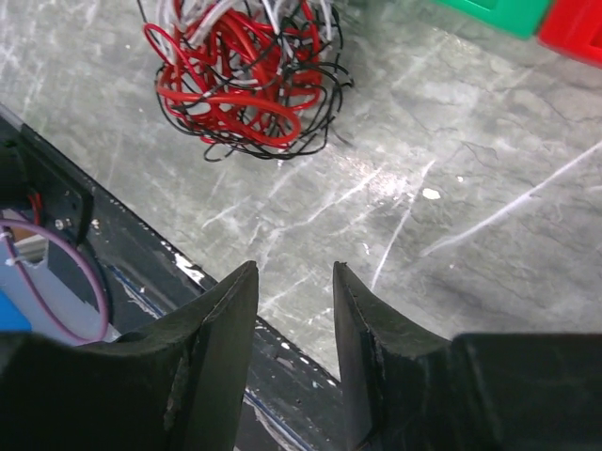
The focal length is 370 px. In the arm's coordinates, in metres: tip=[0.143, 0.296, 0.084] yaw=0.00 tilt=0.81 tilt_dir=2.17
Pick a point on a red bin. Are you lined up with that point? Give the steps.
Red bin: at (571, 28)
Going straight down, the gripper lands at: (362, 232)
Offset right in the image ~ 0.083 m
Offset up in the image ~ 0.085 m
Image right, in the arm's axes = (cos(yaw), sin(yaw)) = (cos(0.00), sin(0.00)) = (1.000, 0.000)
Image up, in the arm's axes = (-sin(yaw), cos(yaw)) = (0.000, 1.000)
Move = offset right * image right + offset up * image up = 0.083 * (1.000, 0.000) + 0.085 * (0.000, 1.000) = (0.083, 0.085) m
New position = tip + move = (0.143, 0.296) + (0.083, 0.085) = (0.226, 0.381) m
Length of the move = sqrt(0.083**2 + 0.085**2) = 0.119 m
Lined up (within 0.02 m)? 0.119 >= 0.02, so no
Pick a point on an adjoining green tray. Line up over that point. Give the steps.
Adjoining green tray: at (519, 18)
Going straight down, the gripper lands at: (362, 232)
Offset right in the image ~ 0.068 m
Offset up in the image ~ 0.091 m
Image right, in the arm's axes = (cos(yaw), sin(yaw)) = (cos(0.00), sin(0.00)) = (1.000, 0.000)
Image up, in the arm's axes = (-sin(yaw), cos(yaw)) = (0.000, 1.000)
Move = offset right * image right + offset up * image up = 0.068 * (1.000, 0.000) + 0.091 * (0.000, 1.000) = (0.068, 0.091) m
New position = tip + move = (0.143, 0.296) + (0.068, 0.091) = (0.211, 0.387) m
Length of the move = sqrt(0.068**2 + 0.091**2) = 0.114 m
Lined up before moving (within 0.02 m)? 0.114 >= 0.02, so no
